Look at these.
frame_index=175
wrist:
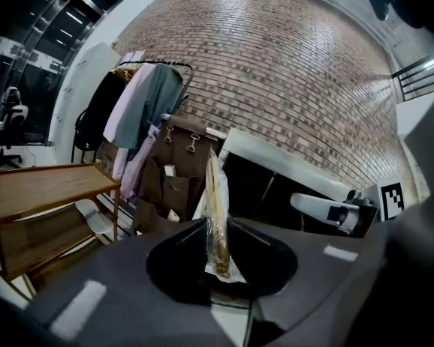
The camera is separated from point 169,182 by 36.7 cm.
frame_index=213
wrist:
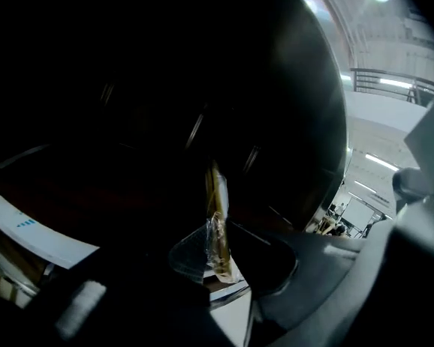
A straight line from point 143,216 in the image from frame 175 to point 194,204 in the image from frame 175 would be 27.4 cm long.
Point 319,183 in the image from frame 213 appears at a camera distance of 33.0 cm.
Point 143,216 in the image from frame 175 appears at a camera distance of 46.1 cm.
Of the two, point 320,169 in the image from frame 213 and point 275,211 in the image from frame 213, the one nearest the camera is point 320,169 in the image from frame 213.
